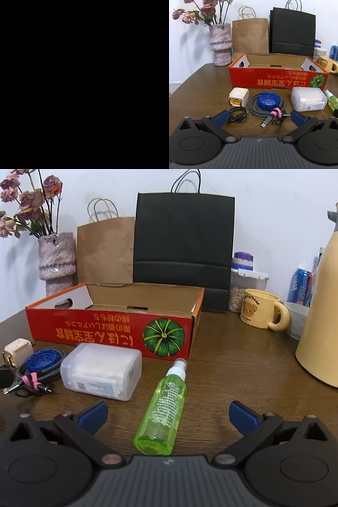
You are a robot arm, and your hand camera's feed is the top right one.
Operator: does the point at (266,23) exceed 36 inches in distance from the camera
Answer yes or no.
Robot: no
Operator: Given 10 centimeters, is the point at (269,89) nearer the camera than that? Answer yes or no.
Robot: no
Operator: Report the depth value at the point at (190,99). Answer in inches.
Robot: 10.6 inches
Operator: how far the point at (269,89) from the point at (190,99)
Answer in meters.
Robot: 0.266 meters
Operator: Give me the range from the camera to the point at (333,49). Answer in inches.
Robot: 20.3 inches
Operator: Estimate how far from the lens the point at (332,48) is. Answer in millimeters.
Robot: 526 millimeters
